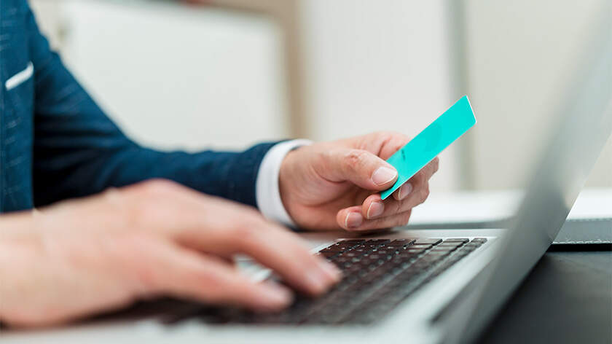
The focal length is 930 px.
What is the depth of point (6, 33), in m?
0.823
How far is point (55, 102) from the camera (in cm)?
94.4
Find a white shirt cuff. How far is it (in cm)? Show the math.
Pixel: (272, 182)
Opposite edges: (269, 219), (280, 142)
Apparent size = sqrt((280 - 269)^2 + (219 - 142)^2) = 78 px
Physical size: about 6.8 cm
Depth = focal length * physical size / apparent size = 930 * 6.8 / 78 = 81.1 cm
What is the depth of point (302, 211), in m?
0.811
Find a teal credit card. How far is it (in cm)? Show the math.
Pixel: (430, 142)
Opposite edges: (380, 194), (470, 106)
Apparent size = sqrt((470 - 380)^2 + (194 - 106)^2) = 126 px
Physical size: about 8.9 cm
Depth = focal length * physical size / apparent size = 930 * 8.9 / 126 = 65.7 cm
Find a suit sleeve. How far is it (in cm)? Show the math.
Pixel: (108, 151)
Opposite edges: (34, 116), (255, 199)
Apparent size = sqrt((255 - 34)^2 + (199 - 116)^2) = 236 px
Physical size: about 23.6 cm
Depth = focal length * physical size / apparent size = 930 * 23.6 / 236 = 93.0 cm
